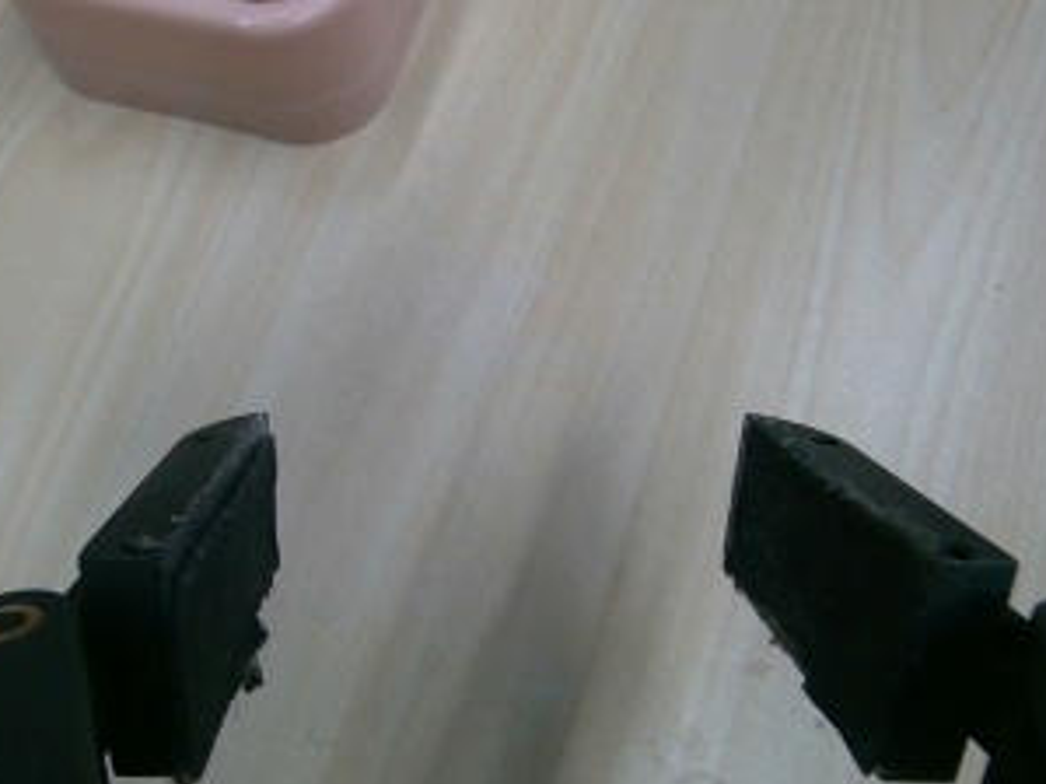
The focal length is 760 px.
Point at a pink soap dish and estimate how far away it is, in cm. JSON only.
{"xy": [274, 68], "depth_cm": 14.9}
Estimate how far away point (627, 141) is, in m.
0.168
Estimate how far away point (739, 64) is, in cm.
17.1
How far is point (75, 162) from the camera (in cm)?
17.4
